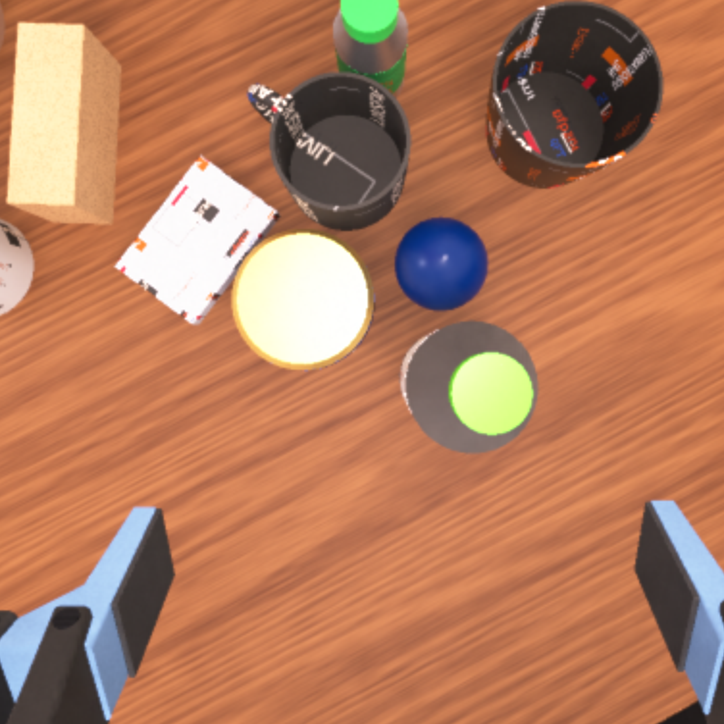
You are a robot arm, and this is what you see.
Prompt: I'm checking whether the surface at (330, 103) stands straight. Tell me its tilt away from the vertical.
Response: around 1°

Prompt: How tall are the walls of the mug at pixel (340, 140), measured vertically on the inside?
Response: around 2.3 inches

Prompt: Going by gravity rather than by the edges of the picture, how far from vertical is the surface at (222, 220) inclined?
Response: around 90°

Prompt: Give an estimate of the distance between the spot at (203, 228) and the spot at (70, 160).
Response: around 3.2 inches

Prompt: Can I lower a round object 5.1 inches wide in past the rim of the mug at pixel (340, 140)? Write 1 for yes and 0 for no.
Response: 0

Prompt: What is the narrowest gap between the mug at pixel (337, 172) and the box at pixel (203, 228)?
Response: around 0.5 inches

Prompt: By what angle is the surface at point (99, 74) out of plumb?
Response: around 0°

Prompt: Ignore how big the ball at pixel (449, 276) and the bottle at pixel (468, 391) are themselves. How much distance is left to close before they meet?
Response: around 0.4 inches

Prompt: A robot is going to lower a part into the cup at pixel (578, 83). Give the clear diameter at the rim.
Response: around 3.5 inches

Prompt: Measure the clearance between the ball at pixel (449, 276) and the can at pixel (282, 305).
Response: around 0.6 inches

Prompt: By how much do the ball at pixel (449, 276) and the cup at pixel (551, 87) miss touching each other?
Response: around 1.8 inches

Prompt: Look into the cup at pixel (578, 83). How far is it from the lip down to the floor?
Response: around 2.8 inches

